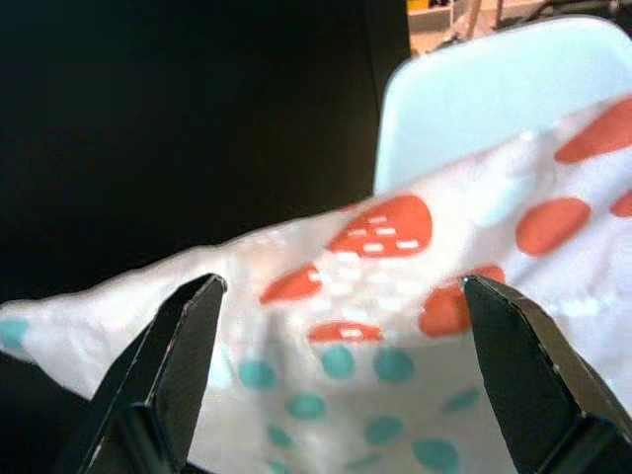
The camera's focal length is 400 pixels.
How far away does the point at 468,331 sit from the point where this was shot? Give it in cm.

12.5

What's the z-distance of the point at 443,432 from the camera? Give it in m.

0.141

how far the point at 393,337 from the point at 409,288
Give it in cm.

1.8

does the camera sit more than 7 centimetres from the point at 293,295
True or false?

true

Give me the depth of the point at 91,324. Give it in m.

0.171

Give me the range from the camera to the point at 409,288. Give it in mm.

143

